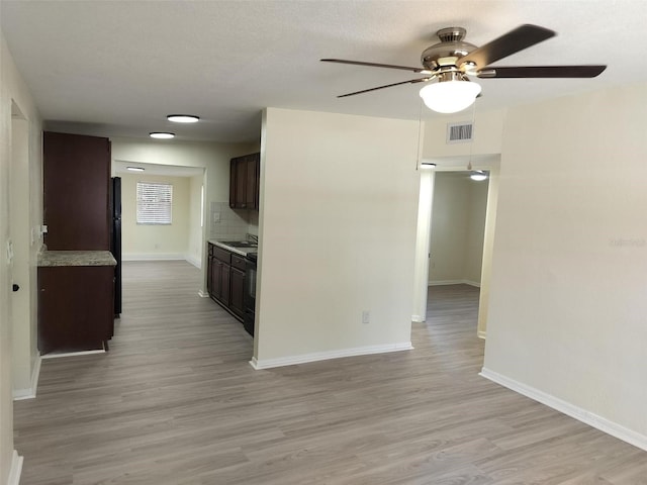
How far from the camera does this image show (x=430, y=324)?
230 inches

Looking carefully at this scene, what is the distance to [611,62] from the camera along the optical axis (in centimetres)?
246

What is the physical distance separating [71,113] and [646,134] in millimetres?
4868

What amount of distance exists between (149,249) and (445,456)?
9527mm

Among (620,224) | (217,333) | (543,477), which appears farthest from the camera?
(217,333)

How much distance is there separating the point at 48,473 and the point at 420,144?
3.96 metres

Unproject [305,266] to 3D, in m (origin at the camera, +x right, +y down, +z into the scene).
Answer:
(-0.17, 0.22, 4.19)

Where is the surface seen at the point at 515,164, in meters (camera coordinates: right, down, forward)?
(1.62, -0.66, 3.77)

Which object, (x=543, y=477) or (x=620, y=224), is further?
(x=620, y=224)

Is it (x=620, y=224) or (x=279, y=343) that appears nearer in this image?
(x=620, y=224)

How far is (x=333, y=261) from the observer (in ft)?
14.1

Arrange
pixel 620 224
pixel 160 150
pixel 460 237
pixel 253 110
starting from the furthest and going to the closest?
pixel 460 237 → pixel 160 150 → pixel 253 110 → pixel 620 224

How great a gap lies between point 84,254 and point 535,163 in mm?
4350

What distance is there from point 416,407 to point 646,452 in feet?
4.86

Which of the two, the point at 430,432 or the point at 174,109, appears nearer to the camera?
the point at 430,432

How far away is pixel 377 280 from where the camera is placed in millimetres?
4531

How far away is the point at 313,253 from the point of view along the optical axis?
13.8 ft

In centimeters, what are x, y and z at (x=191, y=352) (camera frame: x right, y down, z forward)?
(-132, 110, 445)

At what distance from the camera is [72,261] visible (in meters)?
4.16

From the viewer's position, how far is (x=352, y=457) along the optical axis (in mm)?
2717

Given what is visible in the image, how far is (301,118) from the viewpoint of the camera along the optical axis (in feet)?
13.2

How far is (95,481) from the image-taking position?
2.38 m

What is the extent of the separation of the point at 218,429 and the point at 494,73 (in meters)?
2.68
